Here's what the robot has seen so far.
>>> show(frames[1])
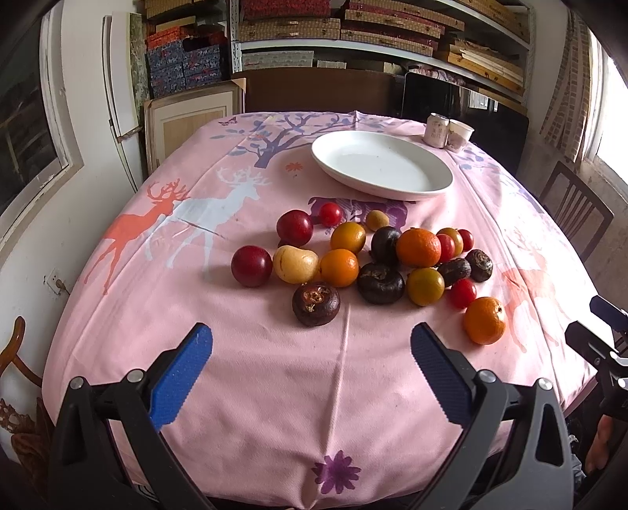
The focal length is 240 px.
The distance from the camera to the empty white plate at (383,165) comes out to 16.1 inches.
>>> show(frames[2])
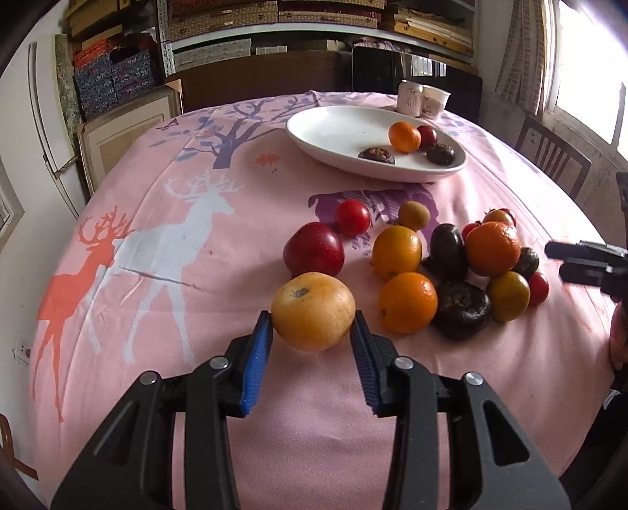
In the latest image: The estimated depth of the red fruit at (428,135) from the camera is 11.3 inches.
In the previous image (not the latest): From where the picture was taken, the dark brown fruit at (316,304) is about 7.7 inches away.
